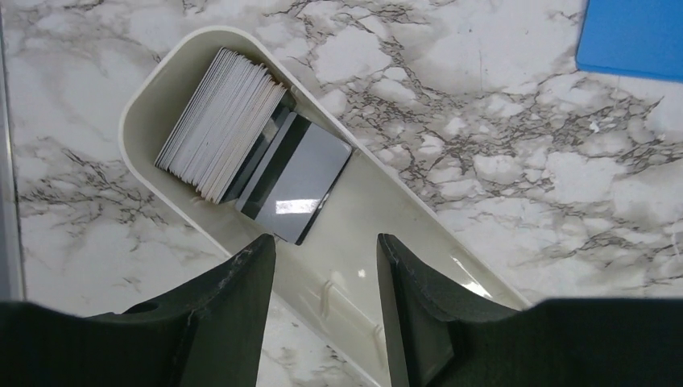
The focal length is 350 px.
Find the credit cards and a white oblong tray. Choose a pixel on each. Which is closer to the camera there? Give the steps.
Credit cards: pixel (225, 121), depth ≈ 21.4 cm
White oblong tray: pixel (378, 201), depth ≈ 27.7 cm
Compare the depths: 21.4 < 27.7
Closer to the camera: credit cards
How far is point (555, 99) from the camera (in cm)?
27.2
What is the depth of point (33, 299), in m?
0.28
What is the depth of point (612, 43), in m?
0.27
